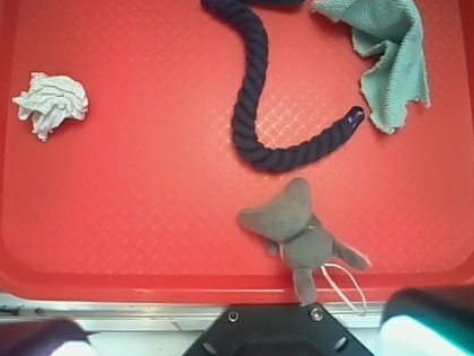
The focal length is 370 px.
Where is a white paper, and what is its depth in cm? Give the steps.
Location: (51, 105)
Endpoints: (31, 120), (74, 80)
Size in pixels = sqrt((74 - 31)**2 + (120 - 80)**2) = 59 px
Physical size ~ 4.4 cm
Depth = focal length * physical size / size in pixels = 370 * 4.4 / 59 = 27.6 cm
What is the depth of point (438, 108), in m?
0.282
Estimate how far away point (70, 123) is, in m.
0.278
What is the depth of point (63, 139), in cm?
27.7
